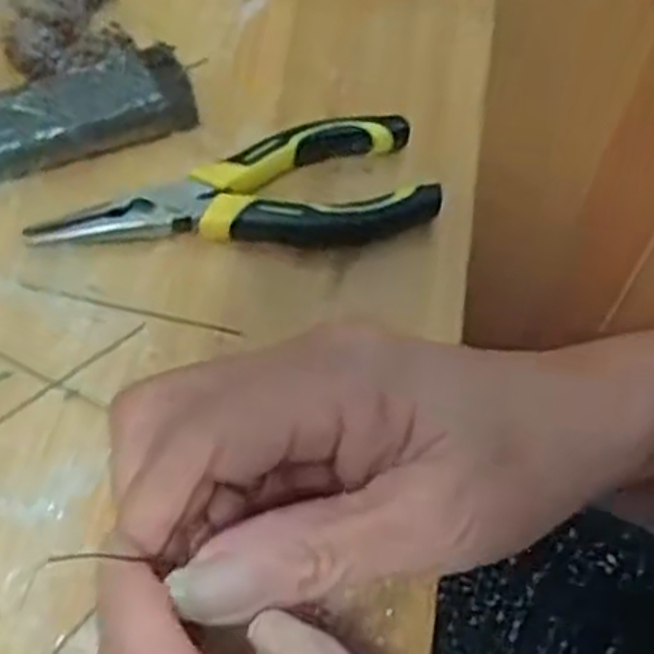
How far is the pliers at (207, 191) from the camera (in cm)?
36.4
